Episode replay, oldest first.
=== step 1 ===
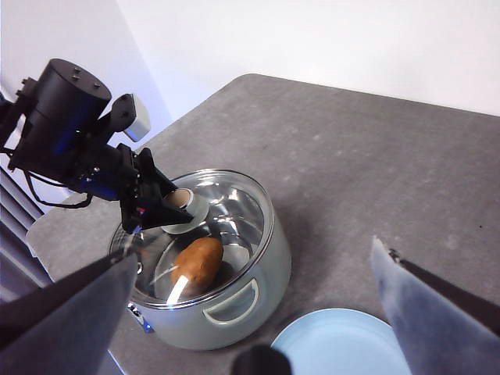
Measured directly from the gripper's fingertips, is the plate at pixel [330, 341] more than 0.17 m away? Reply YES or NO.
YES
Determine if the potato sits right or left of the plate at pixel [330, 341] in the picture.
Left
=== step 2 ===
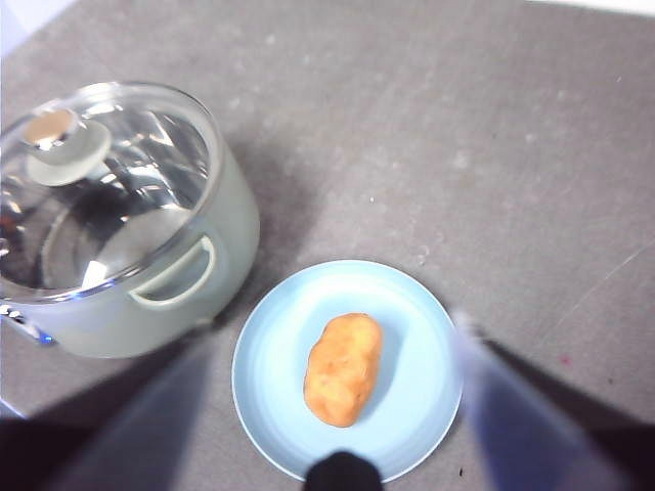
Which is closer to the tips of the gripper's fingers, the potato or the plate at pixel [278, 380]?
The potato
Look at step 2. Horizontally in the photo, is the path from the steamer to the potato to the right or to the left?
Right
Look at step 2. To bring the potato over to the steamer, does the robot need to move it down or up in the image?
Up
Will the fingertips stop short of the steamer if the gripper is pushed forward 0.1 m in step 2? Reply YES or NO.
YES
